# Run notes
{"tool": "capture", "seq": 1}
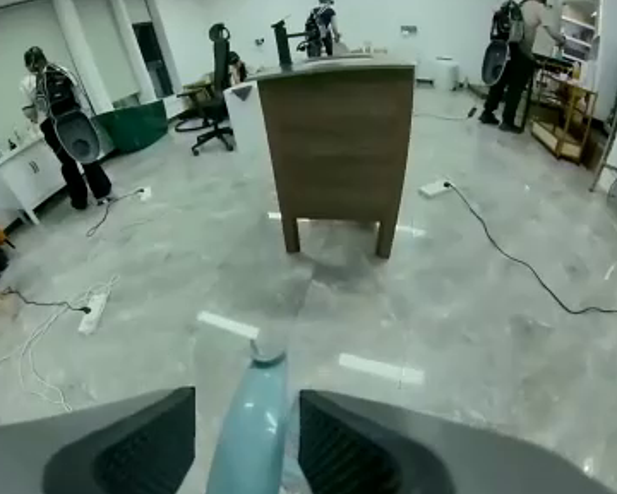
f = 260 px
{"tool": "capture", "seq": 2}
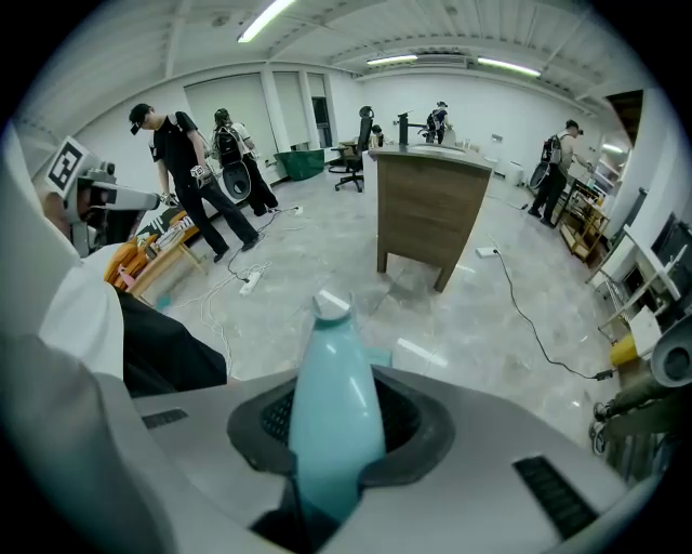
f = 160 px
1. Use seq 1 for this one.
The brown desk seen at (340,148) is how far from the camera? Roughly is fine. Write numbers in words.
Eighty-five centimetres.
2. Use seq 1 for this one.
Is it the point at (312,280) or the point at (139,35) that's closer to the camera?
The point at (312,280).
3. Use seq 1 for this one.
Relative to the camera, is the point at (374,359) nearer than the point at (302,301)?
Yes.
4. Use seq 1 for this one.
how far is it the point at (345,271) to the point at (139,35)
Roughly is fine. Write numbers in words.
Four hundred ninety-seven centimetres.
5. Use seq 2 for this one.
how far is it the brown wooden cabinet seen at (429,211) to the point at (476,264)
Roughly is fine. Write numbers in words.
Seventy-eight centimetres.
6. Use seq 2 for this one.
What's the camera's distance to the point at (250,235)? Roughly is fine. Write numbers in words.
One hundred fifty-six centimetres.
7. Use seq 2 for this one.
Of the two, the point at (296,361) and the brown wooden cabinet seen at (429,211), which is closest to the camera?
The brown wooden cabinet seen at (429,211).
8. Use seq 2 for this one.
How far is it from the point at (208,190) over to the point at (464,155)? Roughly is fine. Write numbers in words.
One hundred eighty-four centimetres.
